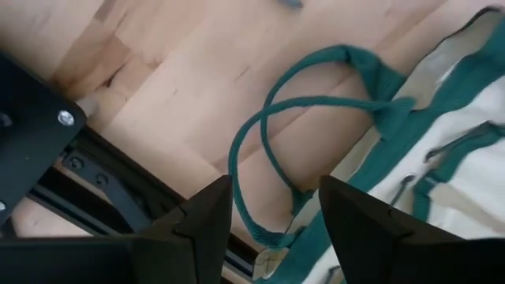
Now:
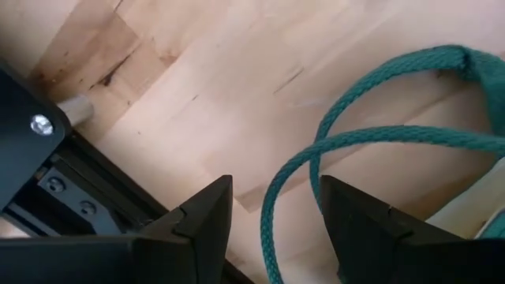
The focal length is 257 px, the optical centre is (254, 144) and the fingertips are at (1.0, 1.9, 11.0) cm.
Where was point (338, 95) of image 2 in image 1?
[275, 81]
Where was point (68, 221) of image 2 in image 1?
[87, 190]
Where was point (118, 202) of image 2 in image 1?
[124, 174]
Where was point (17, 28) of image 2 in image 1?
[38, 47]
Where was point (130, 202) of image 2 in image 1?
[132, 174]
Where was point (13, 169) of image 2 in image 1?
[42, 154]
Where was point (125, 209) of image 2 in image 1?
[129, 179]
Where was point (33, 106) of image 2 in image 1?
[58, 103]
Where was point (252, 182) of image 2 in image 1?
[221, 151]
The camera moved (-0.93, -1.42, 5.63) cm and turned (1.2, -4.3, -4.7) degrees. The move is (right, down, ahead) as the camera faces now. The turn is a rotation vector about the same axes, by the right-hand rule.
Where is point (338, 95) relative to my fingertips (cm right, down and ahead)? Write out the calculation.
Same point in image 1: (275, 81)
Lens distortion: small
Without the rotation = (275, 81) rotated by (-1.2, 4.3, 4.7) degrees = (299, 89)
Disparity in x = 299 - 338 = -39 px
Pixels from centre = 299 - 254 = 45 px
Depth = (focal length * move right - pixels from centre * move ahead) / disparity = (257 * (-0.93) - 45 * 5.63) / (-39) = (-239.01 - 253.35) / (-39) = -492.36 / (-39) = 12.6 cm
Right of the camera = (x - centre x) * depth / focal length = (338 - 254) * 12.6 / 257 = 4.1 cm
Down from the camera = (y - centre y) * depth / focal length = (95 - 144) * 12.6 / 257 = -2.4 cm
Offset = (right, down, depth) - fingertips = (4.1, -2.4, 12.6) - (1.0, 1.9, 11.0) = (3.1, -4.3, 1.6) cm
Between the fingers? no
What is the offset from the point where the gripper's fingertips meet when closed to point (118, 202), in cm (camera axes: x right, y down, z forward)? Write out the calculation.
Same point in image 1: (124, 174)
Lens distortion: small
Without the rotation = (124, 174) rotated by (-1.2, 4.3, 4.7) degrees = (145, 169)
Disparity in y = 169 - 202 = -33 px
Pixels from centre = 169 - 144 = 25 px
Depth = (focal length * move down - pixels from centre * move ahead) / disparity = (257 * (-1.42) - 25 * 5.63) / (-33) = (-364.94 - 140.75) / (-33) = -505.69 / (-33) = 15.3 cm
Right of the camera = (x - centre x) * depth / focal length = (118 - 254) * 15.3 / 257 = -8.1 cm
Down from the camera = (y - centre y) * depth / focal length = (202 - 144) * 15.3 / 257 = 3.5 cm
Offset = (right, down, depth) - fingertips = (-8.1, 3.5, 15.3) - (1.0, 1.9, 11.0) = (-9.1, 1.6, 4.3) cm
Between the fingers? no
